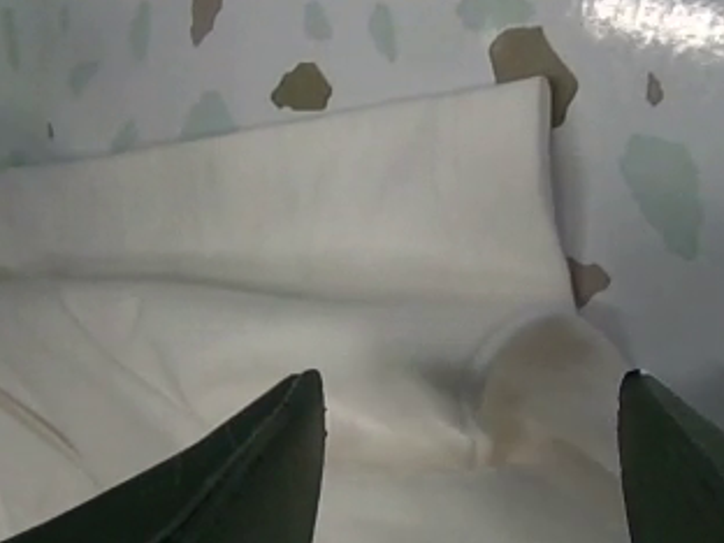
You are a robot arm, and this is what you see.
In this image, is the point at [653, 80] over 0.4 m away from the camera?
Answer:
no
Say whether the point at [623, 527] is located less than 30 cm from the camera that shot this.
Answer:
yes
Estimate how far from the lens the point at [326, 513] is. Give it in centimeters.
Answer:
Roughly 21.0 cm.
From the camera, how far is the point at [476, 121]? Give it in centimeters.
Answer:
It's 17.5 cm away.
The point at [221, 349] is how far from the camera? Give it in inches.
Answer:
Close to 8.5 in.
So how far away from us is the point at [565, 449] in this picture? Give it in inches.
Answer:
I'd estimate 6.5 in.
